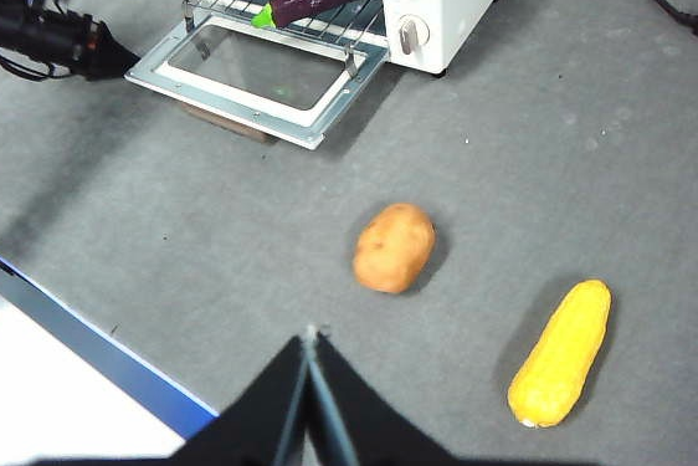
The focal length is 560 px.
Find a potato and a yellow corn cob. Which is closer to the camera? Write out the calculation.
Potato: at (395, 245), depth ≈ 48.1 cm
Yellow corn cob: at (547, 384), depth ≈ 40.9 cm
Depths: 40.9 < 48.1
Closer: yellow corn cob
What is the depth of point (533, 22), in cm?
66.7
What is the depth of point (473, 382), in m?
0.460
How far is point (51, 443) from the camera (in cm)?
50.2
